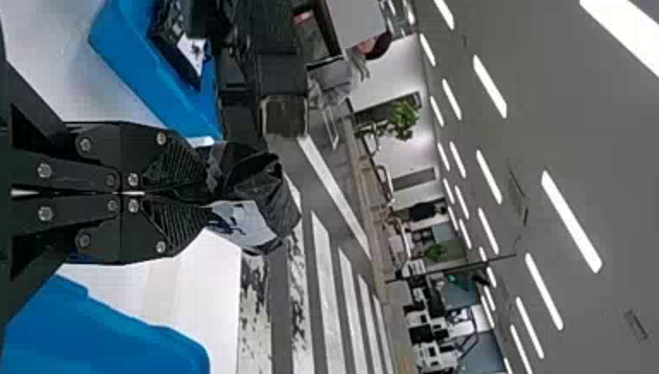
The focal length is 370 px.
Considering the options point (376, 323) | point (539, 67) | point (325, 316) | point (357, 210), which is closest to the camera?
point (325, 316)

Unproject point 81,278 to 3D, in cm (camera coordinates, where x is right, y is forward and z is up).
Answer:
(-24.0, 35.2, -8.9)

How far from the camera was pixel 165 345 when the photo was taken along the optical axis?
1.120 ft

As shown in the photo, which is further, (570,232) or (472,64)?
(472,64)

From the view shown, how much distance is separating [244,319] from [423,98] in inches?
356.14

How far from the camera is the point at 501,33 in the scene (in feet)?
16.09

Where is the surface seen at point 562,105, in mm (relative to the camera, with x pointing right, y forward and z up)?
(2406, 3879, 844)

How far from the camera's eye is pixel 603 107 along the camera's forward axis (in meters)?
3.19

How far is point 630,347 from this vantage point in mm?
3768

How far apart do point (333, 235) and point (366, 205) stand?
327.3 cm

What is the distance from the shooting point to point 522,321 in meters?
7.84

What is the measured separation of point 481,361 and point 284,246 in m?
9.86

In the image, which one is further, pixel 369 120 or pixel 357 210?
pixel 369 120

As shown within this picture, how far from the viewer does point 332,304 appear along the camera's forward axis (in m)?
3.80

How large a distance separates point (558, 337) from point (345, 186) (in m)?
4.23

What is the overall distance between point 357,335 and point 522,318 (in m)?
5.03

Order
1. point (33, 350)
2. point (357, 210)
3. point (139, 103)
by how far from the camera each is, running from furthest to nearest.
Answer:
point (357, 210), point (139, 103), point (33, 350)

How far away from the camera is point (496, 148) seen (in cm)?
636.0

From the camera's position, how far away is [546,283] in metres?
5.82

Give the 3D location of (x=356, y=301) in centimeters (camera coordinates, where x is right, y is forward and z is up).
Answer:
(34.7, 488.5, -150.2)

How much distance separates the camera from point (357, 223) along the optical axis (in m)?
6.81

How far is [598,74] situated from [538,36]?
1.07m

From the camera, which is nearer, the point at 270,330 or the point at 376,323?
the point at 270,330
